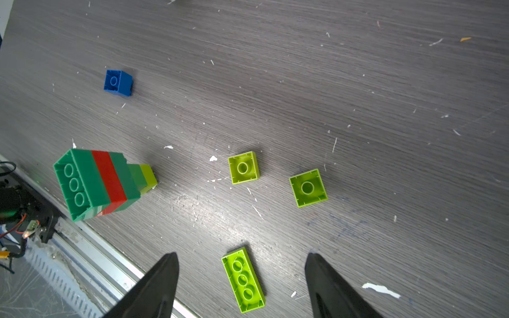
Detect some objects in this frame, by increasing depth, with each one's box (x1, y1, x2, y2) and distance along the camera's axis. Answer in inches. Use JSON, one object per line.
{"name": "lime green toy brick", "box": [54, 149, 111, 222], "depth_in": 7.2}
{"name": "stacked toy brick tower", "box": [54, 149, 157, 222], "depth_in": 7.4}
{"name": "lime green toy brick", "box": [289, 169, 328, 207], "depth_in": 7.7}
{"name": "lime green toy brick", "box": [109, 152, 141, 212], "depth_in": 8.6}
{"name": "lime green toy brick", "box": [222, 247, 265, 313], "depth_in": 8.6}
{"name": "lime green toy brick", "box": [228, 151, 260, 184], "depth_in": 8.7}
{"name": "lime green toy brick", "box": [139, 164, 157, 194], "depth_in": 10.3}
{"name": "blue toy brick", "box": [104, 70, 133, 96], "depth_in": 11.0}

